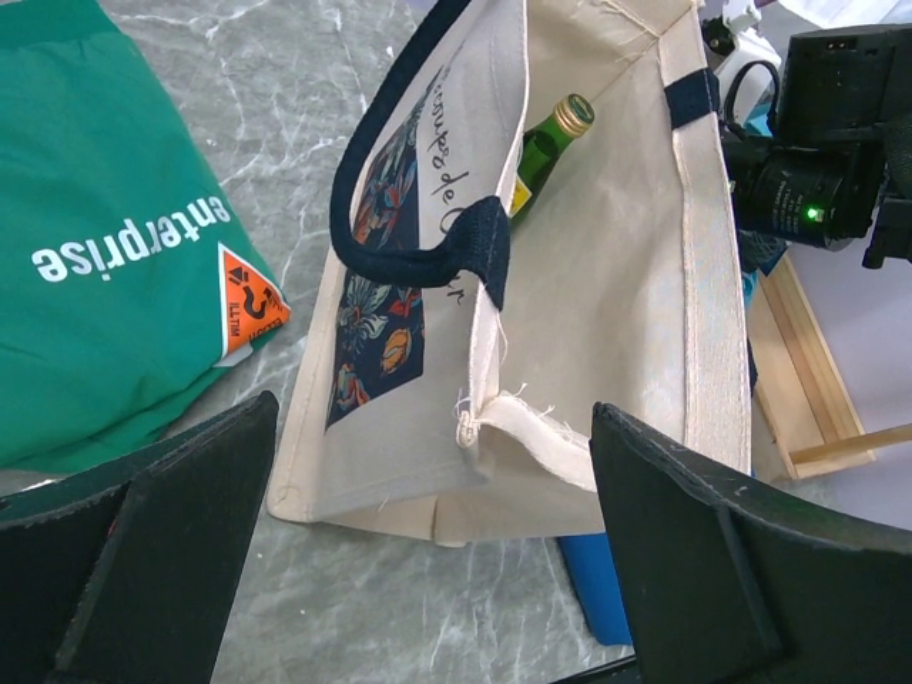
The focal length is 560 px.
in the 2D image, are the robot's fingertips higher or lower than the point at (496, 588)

higher

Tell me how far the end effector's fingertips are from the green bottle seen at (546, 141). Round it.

12 inches

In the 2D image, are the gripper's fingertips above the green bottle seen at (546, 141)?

no

